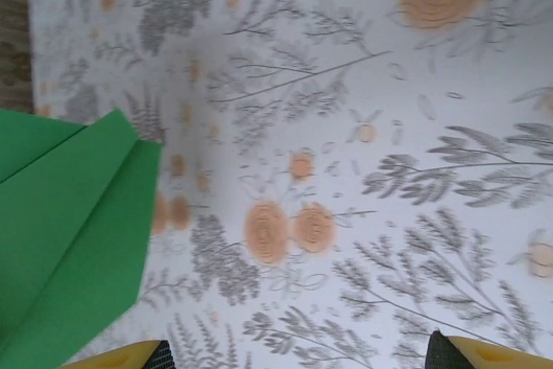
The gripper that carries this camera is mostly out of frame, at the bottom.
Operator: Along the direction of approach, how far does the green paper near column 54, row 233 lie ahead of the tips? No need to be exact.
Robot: About 12cm along the axis.
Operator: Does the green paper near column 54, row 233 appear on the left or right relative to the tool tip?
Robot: For the green paper near column 54, row 233, it's left.
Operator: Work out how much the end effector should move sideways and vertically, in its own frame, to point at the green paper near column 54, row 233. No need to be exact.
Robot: It's 13cm to the left and 3cm down in the gripper's frame.
